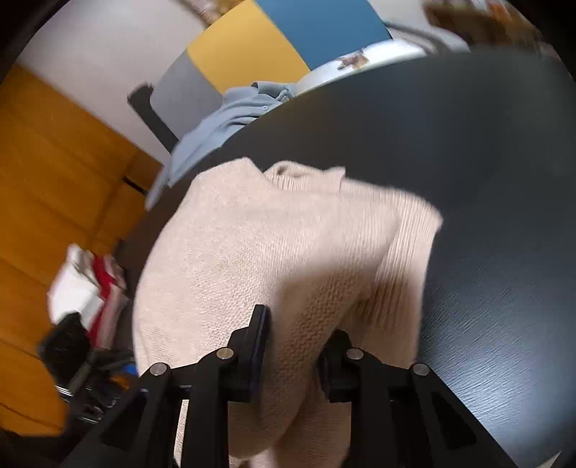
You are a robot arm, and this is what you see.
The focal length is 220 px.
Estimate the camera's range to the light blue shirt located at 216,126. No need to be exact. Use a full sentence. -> The camera sees the light blue shirt located at 216,126 at a depth of 716 mm.
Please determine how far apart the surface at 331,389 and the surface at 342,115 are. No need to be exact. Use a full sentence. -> The distance of the surface at 331,389 from the surface at 342,115 is about 315 mm.
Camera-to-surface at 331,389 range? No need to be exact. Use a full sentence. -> In this image, the depth of the surface at 331,389 is roughly 64 mm.
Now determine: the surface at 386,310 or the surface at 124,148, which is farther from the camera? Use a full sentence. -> Depth comparison of the surface at 386,310 and the surface at 124,148: the farther is the surface at 124,148.
